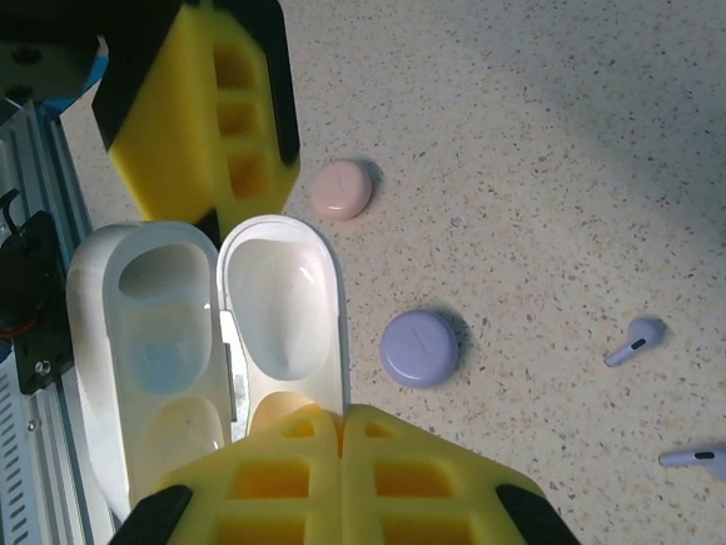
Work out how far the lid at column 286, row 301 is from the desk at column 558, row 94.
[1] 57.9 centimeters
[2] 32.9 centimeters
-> [2] 32.9 centimeters
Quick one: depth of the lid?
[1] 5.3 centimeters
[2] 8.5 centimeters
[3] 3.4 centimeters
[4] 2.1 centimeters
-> [2] 8.5 centimeters
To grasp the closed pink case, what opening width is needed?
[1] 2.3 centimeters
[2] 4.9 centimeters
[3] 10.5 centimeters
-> [2] 4.9 centimeters
